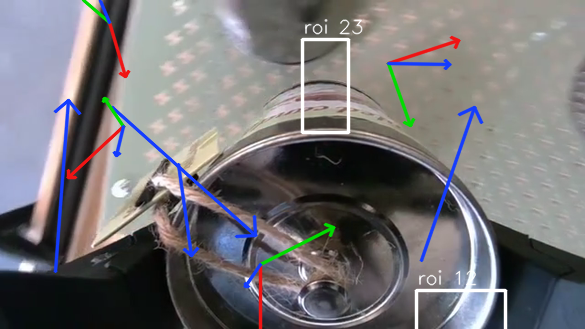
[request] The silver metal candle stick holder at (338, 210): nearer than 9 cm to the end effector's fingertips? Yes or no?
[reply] yes
